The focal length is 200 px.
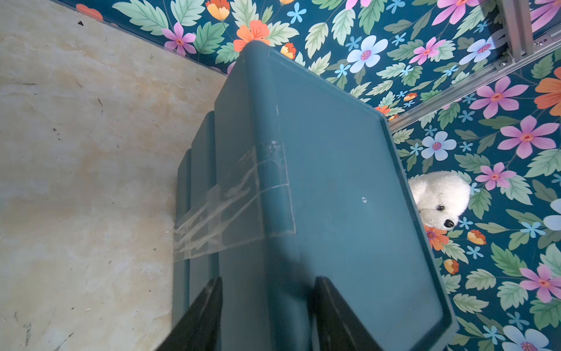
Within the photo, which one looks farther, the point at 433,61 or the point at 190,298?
the point at 433,61

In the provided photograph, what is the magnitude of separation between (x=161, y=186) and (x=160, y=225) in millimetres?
52

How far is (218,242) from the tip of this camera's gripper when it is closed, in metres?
0.053

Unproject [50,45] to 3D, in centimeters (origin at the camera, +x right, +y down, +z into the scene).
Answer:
(-29.4, -16.4, 25.9)

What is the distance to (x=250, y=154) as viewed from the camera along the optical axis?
0.372 ft

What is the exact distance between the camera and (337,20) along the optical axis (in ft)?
1.267

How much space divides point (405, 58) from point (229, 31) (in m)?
0.428

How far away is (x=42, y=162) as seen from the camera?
21.7cm

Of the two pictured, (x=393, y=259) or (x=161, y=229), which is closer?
(x=393, y=259)

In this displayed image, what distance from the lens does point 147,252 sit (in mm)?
244

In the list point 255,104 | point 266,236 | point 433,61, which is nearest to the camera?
point 266,236

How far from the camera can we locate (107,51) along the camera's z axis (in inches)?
11.77

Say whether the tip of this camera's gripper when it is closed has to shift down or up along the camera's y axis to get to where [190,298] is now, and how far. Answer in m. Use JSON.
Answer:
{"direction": "down", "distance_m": 0.053}

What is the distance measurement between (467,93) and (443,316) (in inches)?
27.18

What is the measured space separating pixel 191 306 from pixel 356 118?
19.7 cm

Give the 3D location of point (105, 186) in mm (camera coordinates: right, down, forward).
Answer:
(-205, 11, 241)

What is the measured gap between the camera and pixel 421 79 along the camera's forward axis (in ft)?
1.816

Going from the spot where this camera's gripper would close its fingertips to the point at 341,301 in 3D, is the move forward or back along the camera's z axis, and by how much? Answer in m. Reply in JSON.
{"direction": "back", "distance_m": 0.019}

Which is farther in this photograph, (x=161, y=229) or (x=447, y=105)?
(x=447, y=105)

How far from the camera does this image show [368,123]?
21.0cm

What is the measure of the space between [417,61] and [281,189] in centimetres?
60.9

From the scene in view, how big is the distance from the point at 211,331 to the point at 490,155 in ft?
2.590

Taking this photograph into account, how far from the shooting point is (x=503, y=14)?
1.365 feet

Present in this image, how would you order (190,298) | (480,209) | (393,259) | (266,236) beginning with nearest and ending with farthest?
(266,236) → (393,259) → (190,298) → (480,209)

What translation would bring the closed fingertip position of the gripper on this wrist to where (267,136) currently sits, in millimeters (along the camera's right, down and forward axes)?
(-2, -72, 16)

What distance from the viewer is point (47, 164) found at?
0.718ft

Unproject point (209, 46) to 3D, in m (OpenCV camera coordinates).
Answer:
(-0.123, -0.243, 0.389)
